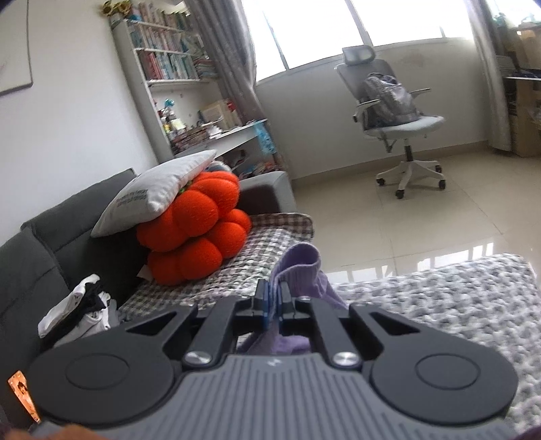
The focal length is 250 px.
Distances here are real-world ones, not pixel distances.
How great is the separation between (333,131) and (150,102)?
5.116 ft

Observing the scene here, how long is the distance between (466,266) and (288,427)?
492 mm

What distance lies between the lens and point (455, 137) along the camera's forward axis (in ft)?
5.874

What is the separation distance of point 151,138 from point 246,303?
1.600m

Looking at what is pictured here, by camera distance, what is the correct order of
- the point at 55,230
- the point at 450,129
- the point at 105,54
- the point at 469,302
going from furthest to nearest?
the point at 450,129
the point at 105,54
the point at 55,230
the point at 469,302

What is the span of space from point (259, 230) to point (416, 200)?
115.3cm

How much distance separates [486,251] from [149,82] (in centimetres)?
208.0

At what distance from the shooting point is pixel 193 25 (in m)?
1.772

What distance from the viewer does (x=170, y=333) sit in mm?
67

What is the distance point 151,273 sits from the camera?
751 millimetres

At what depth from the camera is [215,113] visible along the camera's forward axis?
6.441 ft

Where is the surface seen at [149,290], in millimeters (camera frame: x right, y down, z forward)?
(-398, 230, 742)

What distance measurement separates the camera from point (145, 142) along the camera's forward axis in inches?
54.29

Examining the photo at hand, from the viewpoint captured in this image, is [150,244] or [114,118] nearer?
[150,244]

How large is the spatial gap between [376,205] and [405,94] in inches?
32.11

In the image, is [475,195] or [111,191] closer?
[111,191]

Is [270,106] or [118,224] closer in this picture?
[118,224]

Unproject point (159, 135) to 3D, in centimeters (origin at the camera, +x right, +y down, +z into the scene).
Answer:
(-68.4, -52.1, 139.6)

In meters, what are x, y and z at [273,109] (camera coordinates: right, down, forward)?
(0.026, -1.025, 2.199)

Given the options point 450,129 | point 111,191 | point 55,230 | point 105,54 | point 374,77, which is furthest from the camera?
point 450,129

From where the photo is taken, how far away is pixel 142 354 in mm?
55

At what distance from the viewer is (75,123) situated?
0.928 m

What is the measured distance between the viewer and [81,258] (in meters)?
0.685
